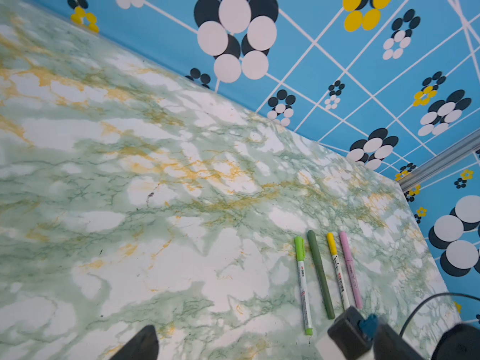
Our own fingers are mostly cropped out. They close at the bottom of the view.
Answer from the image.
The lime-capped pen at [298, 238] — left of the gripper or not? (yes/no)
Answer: No
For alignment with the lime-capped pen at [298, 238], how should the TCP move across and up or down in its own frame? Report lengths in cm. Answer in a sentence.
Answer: To center the lime-capped pen at [298, 238] on the tool axis, the gripper moves 6.2 centimeters to the right and 15.4 centimeters down.
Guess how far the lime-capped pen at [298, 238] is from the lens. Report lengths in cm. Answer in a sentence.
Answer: The lime-capped pen at [298, 238] sits about 41.1 centimeters away.
